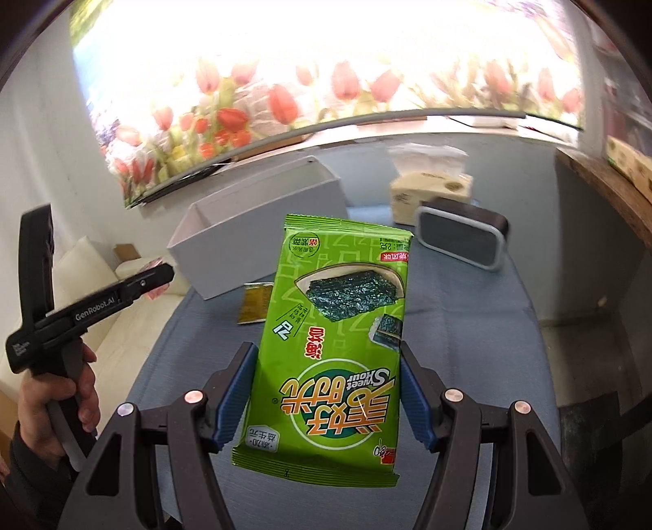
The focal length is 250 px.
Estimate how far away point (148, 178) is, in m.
0.620
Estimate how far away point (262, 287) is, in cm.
36.8
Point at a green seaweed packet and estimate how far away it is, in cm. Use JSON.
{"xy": [330, 347], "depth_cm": 10.8}
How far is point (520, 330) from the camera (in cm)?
21.8
